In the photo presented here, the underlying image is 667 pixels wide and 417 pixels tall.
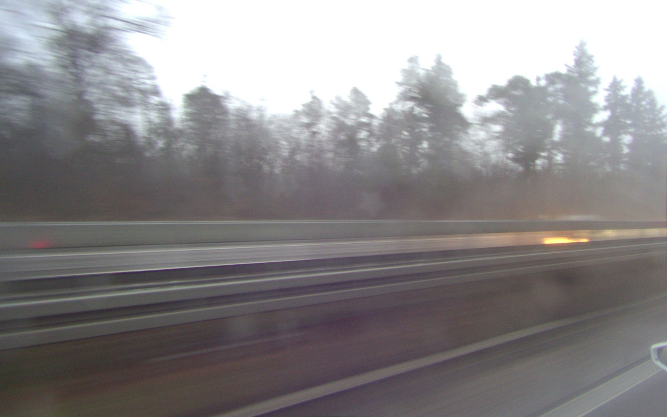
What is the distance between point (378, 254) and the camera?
4.93 metres

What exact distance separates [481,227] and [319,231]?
2820mm

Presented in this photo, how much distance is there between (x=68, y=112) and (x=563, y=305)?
33041 mm

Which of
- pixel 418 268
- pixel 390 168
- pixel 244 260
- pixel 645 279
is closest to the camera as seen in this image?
pixel 244 260

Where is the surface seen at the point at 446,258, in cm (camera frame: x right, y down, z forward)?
(151, 61, 466)

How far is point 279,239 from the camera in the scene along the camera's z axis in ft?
11.6

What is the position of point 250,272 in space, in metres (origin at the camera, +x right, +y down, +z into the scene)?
(-0.90, 0.62, 3.63)

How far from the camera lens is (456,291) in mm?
5273

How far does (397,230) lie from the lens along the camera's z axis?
14.2 ft

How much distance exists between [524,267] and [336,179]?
28.6m

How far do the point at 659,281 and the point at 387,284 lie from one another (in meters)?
6.20

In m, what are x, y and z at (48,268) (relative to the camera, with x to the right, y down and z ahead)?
(-2.18, 0.42, 2.59)

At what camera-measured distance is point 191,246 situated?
3.15 metres

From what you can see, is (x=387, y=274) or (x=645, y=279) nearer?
(x=387, y=274)

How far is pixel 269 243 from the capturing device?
3526 mm

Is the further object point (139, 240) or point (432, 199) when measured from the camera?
point (432, 199)

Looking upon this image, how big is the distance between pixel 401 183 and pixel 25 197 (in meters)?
33.0

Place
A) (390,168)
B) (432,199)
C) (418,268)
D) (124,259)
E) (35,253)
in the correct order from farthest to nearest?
(432,199) → (390,168) → (418,268) → (124,259) → (35,253)

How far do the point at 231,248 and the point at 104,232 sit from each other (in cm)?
114

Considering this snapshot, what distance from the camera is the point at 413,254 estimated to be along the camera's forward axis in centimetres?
535

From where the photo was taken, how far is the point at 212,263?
3.72 metres

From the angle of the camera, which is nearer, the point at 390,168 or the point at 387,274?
the point at 387,274

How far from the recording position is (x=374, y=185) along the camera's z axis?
34.3 metres
